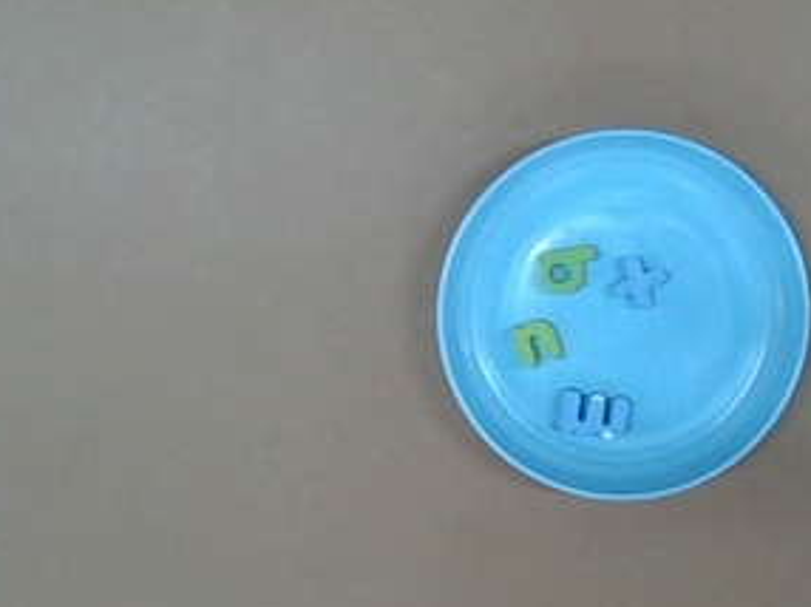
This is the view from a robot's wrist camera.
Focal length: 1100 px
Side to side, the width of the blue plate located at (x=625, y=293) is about 19.9 cm.
